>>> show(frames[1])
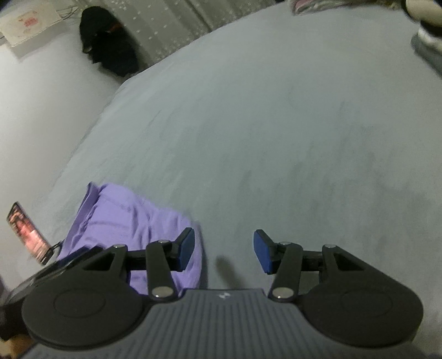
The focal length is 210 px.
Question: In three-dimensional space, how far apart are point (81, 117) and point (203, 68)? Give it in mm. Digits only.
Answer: 1775

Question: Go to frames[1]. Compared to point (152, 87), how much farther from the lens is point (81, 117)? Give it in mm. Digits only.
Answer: 858

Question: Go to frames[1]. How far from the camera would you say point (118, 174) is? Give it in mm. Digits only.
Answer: 419

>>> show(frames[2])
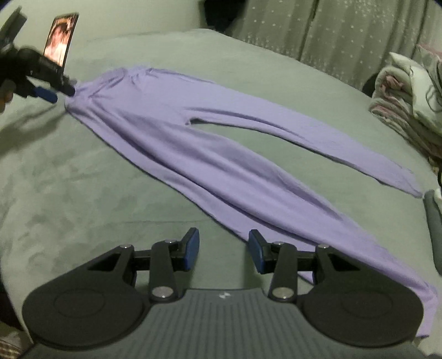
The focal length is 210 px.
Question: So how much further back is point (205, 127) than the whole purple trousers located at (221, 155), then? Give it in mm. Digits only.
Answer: 41

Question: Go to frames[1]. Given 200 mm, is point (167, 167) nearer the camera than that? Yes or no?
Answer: no

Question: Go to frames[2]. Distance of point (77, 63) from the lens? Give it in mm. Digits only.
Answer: 455

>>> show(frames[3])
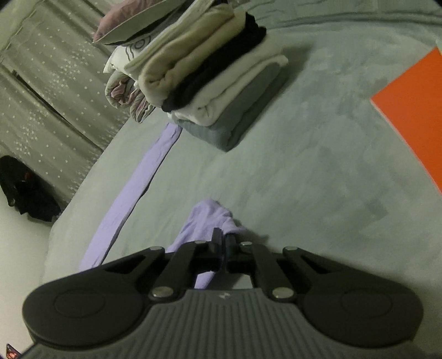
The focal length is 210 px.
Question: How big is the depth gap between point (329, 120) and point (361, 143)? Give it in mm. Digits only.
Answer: 35

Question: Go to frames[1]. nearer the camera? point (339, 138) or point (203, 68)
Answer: point (339, 138)

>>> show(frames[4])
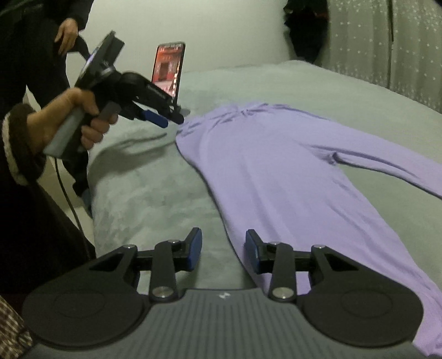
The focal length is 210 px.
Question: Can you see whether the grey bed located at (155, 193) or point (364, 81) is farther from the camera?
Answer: point (364, 81)

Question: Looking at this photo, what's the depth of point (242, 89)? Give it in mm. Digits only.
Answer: 637

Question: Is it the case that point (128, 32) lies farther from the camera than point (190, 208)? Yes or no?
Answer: yes

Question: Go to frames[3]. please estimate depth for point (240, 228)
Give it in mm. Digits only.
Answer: 170

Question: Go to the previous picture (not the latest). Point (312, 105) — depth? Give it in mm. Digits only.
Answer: 194

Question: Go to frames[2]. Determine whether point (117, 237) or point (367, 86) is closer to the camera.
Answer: point (117, 237)

